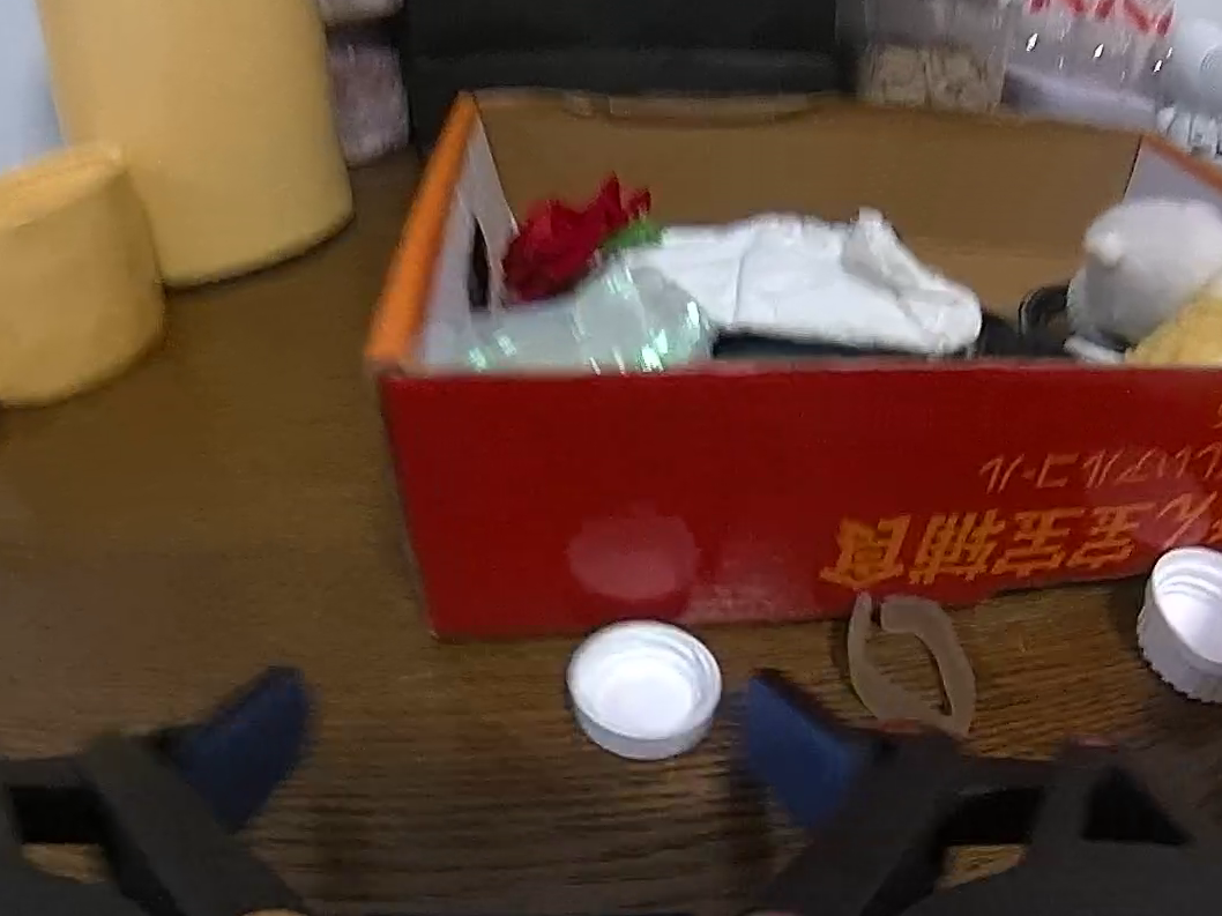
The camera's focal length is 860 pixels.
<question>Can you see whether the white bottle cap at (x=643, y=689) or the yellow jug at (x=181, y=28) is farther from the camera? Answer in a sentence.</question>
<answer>Looking at the white bottle cap at (x=643, y=689) and the yellow jug at (x=181, y=28), the one further back is the yellow jug.</answer>
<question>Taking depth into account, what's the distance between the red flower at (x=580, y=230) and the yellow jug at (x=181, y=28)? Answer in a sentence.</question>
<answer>The red flower at (x=580, y=230) and the yellow jug at (x=181, y=28) sit about 20.5 cm from each other.</answer>
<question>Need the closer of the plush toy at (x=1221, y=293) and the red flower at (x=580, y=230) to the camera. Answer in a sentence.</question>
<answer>Between the plush toy at (x=1221, y=293) and the red flower at (x=580, y=230), the one more in the foreground is the plush toy.</answer>
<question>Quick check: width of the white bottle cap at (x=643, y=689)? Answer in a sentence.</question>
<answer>Edge to edge, the white bottle cap at (x=643, y=689) spans 3.1 cm.</answer>
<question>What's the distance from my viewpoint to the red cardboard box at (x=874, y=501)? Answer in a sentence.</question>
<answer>In camera coordinates, the red cardboard box at (x=874, y=501) has a depth of 16.3 cm.</answer>
